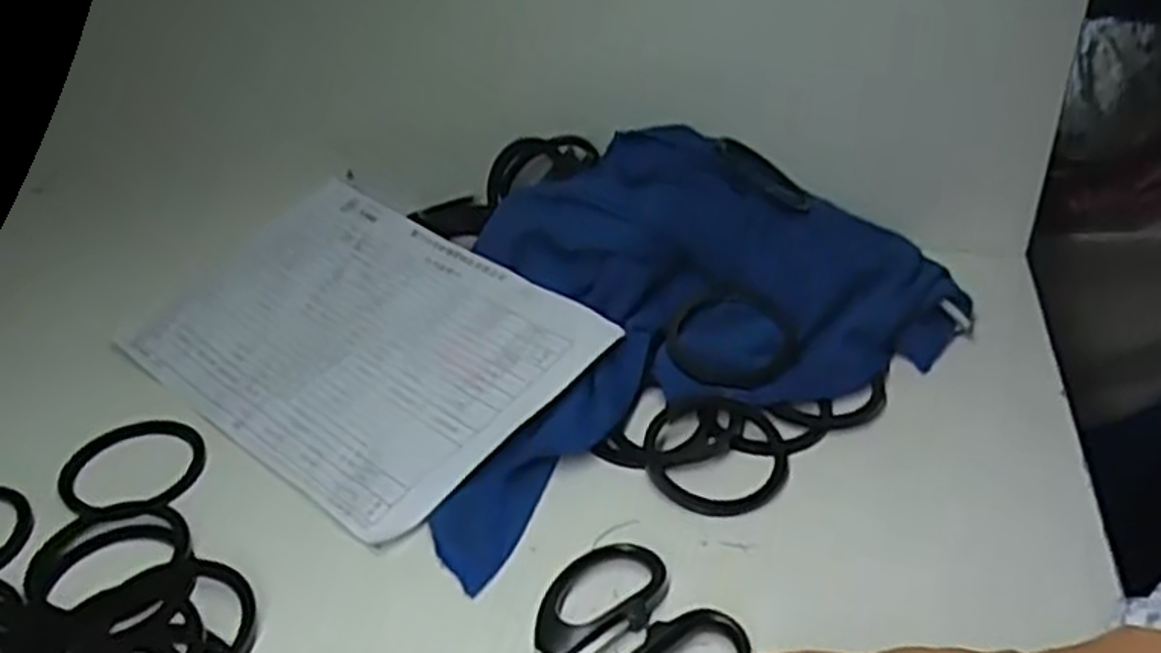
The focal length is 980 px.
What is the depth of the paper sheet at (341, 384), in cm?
45.4
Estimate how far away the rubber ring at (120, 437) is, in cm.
40.3
